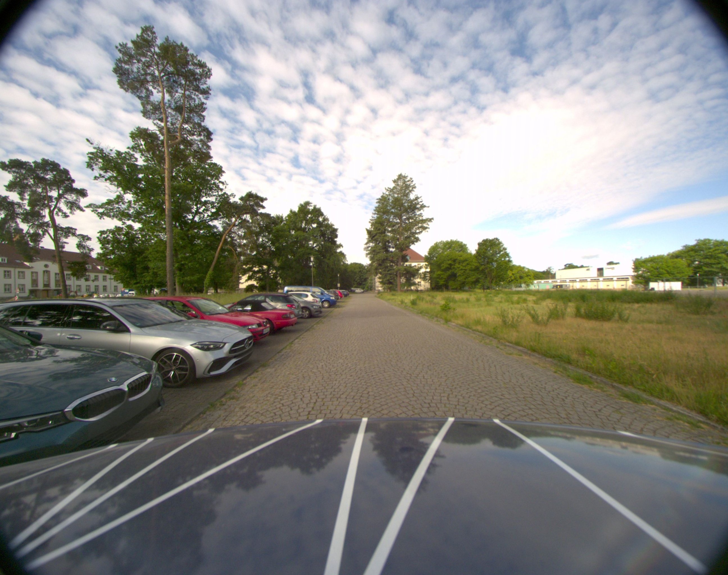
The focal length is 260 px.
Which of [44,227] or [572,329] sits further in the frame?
[44,227]

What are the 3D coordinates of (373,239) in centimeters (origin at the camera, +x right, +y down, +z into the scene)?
(200, -1275, 6420)

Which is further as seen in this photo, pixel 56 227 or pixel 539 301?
pixel 56 227

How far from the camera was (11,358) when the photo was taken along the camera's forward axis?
2.90 m

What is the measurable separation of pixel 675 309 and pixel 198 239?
54328 mm

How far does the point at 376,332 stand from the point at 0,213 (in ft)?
184

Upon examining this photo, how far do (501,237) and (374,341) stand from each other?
5371 cm

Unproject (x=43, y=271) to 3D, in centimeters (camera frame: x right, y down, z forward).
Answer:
(-9747, -562, 7750)

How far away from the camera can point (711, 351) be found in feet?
18.7

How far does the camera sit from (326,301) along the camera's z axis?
75.0 feet

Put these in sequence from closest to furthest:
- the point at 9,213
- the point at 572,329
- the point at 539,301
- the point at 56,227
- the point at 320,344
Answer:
1. the point at 320,344
2. the point at 572,329
3. the point at 539,301
4. the point at 9,213
5. the point at 56,227

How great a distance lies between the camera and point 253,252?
47.5 m

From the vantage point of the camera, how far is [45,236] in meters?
38.9

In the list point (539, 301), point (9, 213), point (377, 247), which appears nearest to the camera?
point (539, 301)

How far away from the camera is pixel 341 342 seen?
804cm

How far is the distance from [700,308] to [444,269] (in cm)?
5951

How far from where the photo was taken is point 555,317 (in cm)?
1085

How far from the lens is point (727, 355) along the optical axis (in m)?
5.36

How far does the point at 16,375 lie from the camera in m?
2.49

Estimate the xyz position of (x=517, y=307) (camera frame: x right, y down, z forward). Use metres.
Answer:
(10.67, 1.16, 17.94)

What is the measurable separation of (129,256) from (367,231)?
2096 inches

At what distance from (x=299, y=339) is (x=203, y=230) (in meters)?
50.8

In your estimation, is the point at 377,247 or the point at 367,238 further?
the point at 367,238
